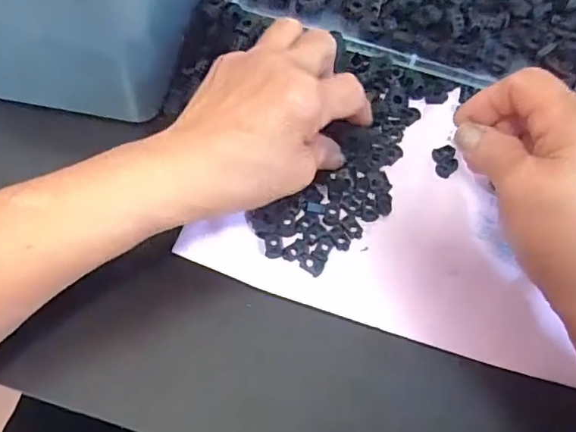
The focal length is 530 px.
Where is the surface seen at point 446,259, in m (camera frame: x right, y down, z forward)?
(0.099, 0.027, 0.329)

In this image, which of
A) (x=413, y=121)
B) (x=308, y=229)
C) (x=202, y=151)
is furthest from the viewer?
(x=413, y=121)

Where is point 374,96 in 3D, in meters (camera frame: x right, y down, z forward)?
(0.060, -0.083, 0.368)

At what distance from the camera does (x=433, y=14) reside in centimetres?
36.7

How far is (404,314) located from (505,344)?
0.185ft

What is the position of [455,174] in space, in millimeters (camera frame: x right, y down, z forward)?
(112, -28, 352)

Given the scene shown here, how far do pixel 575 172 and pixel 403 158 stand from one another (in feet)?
0.440

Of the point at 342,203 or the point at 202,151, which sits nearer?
the point at 202,151

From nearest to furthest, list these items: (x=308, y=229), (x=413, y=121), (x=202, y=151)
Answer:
(x=202, y=151)
(x=308, y=229)
(x=413, y=121)

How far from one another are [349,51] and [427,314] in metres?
0.193

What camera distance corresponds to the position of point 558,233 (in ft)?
0.767

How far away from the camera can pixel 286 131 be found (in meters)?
0.261

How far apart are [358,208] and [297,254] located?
5.1cm

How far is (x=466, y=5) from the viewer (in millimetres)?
369

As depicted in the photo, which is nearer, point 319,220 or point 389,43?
point 319,220

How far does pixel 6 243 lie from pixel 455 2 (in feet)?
1.053

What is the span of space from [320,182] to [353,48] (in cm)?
11.0

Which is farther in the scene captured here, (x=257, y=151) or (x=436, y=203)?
(x=436, y=203)

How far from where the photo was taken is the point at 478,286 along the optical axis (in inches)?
12.53

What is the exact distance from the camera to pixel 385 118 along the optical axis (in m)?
0.364

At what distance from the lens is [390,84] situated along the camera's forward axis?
1.217 ft

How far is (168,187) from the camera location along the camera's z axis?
0.832 ft

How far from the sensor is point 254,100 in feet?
0.869
